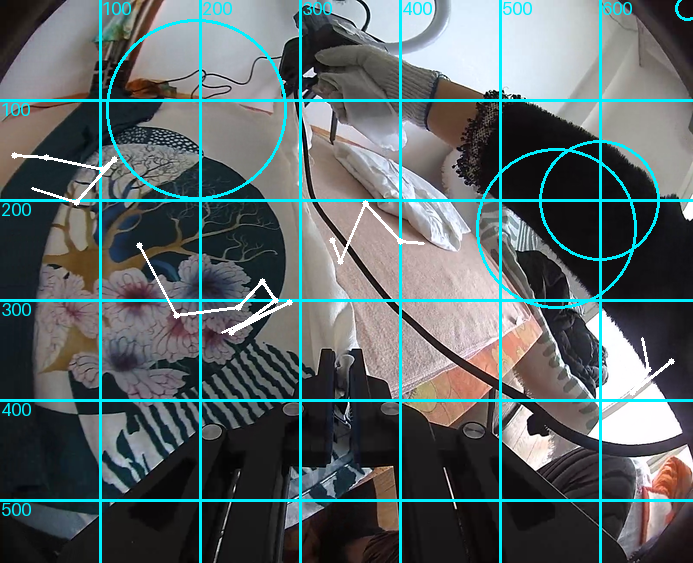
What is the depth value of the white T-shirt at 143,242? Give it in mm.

Approx. 145 mm.

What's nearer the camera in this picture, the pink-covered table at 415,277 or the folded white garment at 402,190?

The pink-covered table.

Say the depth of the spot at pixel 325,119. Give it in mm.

Approx. 581 mm.

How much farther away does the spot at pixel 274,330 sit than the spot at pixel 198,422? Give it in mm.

Approx. 59 mm.

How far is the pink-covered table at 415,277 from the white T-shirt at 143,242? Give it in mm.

Approx. 273 mm.

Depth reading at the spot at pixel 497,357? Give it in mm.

Approx. 299 mm.

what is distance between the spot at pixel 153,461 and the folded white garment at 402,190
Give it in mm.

Approx. 424 mm.

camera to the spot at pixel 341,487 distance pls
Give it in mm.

Approx. 115 mm.

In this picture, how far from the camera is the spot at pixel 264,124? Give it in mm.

Approx. 406 mm.

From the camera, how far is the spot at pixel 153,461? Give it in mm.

Approx. 76 mm.

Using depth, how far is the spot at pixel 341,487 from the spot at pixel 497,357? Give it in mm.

Approx. 276 mm.

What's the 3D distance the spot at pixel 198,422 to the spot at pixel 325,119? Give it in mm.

Approx. 684 mm.

